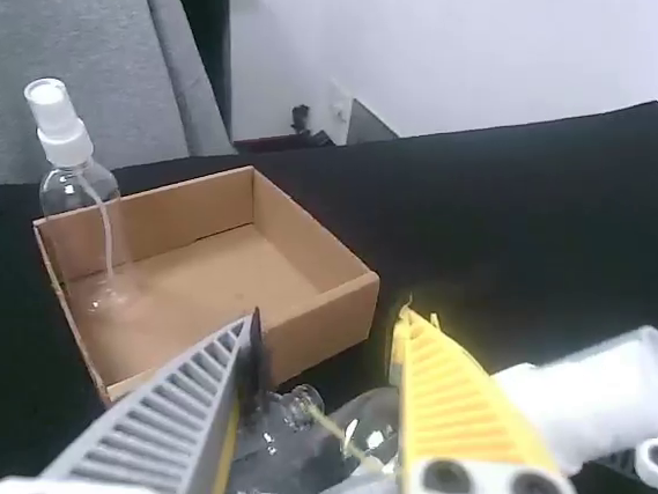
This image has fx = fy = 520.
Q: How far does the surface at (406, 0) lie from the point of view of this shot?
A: Maybe 120.3 centimetres.
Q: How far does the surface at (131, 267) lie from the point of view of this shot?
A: Maybe 36.2 centimetres.
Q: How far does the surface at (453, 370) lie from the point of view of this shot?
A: Maybe 10.5 centimetres.
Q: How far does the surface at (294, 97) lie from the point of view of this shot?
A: Maybe 185.9 centimetres.
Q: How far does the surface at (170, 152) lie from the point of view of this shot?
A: Maybe 76.9 centimetres.
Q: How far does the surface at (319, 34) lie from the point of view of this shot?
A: Maybe 159.5 centimetres.
